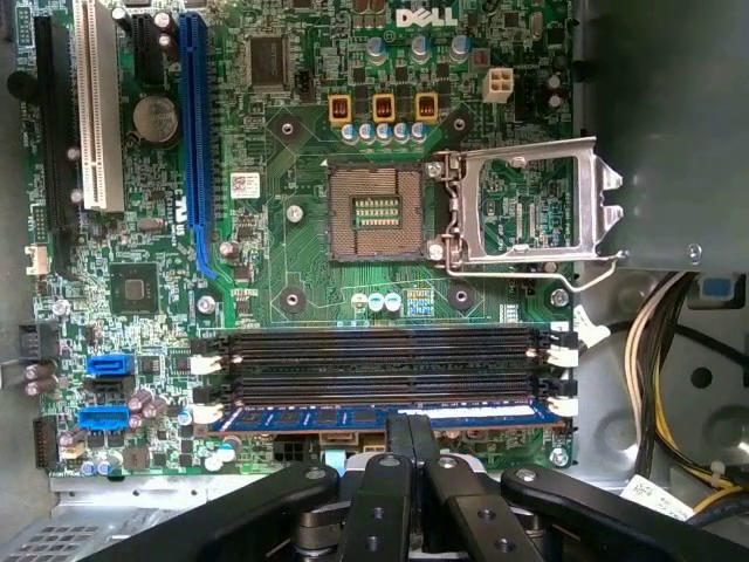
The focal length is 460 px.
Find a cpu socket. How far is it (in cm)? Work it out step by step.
Position in the image: (375, 213)
Endpoints: (374, 165), (376, 260)
Size in the image = sqrt((376 - 374)^2 + (260 - 165)^2) = 95 px
True size: about 4.1 cm
Distance = focal length * true size / size in the image = 460 * 4.1 / 95 = 19.9 cm
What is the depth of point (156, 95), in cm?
20.1
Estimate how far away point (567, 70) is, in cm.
19.8
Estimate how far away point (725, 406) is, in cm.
21.6
